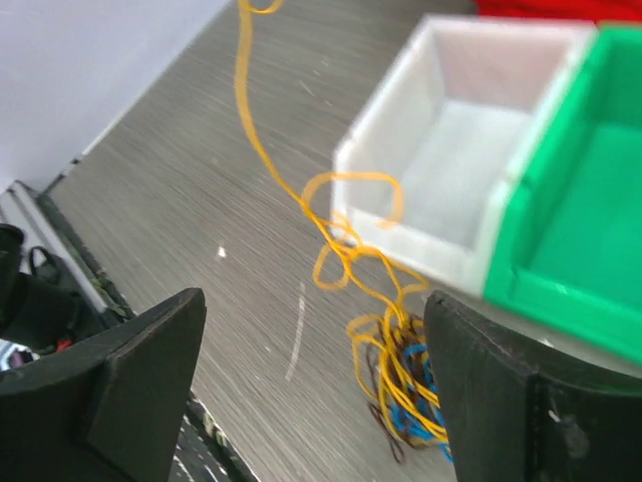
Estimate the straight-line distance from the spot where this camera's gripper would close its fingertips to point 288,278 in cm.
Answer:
22.0

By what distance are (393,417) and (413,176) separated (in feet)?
0.63

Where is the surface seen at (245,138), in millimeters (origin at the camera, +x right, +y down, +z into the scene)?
(-83, -112, 476)

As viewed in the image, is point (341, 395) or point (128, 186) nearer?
point (341, 395)

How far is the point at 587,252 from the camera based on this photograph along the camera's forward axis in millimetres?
283

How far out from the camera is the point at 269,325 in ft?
1.16

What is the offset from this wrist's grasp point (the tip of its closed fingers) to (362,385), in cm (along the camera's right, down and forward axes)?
(3.2, 8.0, 15.2)

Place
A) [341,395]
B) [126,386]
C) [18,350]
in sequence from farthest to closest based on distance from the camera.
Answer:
[18,350], [341,395], [126,386]

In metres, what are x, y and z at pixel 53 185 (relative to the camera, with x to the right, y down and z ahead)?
(-0.383, -0.080, 0.618)

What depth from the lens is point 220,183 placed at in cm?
45.8

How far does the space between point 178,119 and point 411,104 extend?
12.77 inches

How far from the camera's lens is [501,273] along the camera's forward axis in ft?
0.83

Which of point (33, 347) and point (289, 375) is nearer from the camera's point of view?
point (289, 375)

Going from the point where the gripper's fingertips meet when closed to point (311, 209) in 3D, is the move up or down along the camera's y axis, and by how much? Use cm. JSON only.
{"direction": "up", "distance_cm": 4.8}

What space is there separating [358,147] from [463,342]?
219mm

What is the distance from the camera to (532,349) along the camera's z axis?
0.296 feet

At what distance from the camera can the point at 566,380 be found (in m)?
0.07

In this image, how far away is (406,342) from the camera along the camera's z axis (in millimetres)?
296

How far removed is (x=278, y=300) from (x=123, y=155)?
333 millimetres

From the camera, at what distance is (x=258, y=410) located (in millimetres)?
322

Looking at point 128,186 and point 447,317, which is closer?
point 447,317

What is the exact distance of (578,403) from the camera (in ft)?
0.20

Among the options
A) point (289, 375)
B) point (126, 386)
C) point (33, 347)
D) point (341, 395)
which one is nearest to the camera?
point (126, 386)

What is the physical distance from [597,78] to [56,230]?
0.58 m

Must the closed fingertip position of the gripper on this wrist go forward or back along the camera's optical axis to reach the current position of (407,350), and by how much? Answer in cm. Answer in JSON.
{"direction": "forward", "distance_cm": 14.2}

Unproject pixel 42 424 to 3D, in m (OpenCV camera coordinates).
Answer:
(-0.041, 0.027, 0.063)

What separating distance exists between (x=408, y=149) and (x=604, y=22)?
0.19 metres
